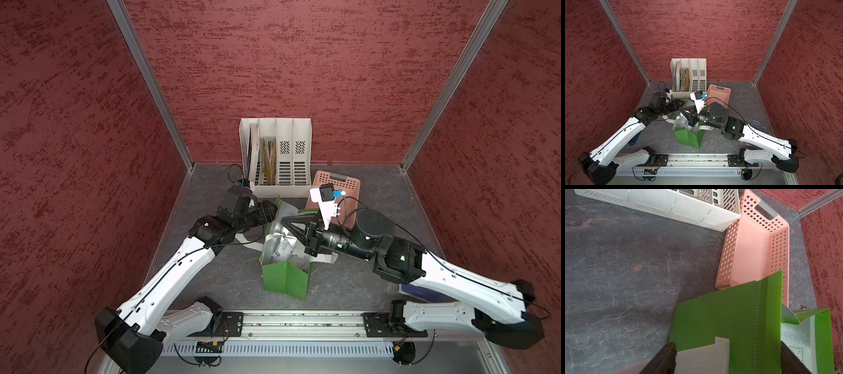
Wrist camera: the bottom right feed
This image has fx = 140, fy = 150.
Input: Robot, how far are your fingertips from the green folder at pixel (742, 317) (cm)?
Output: 4.1 centimetres
Input: Robot, how far are your fingertips from the white strap at pixel (702, 359) (cm)?
Output: 2.3 centimetres
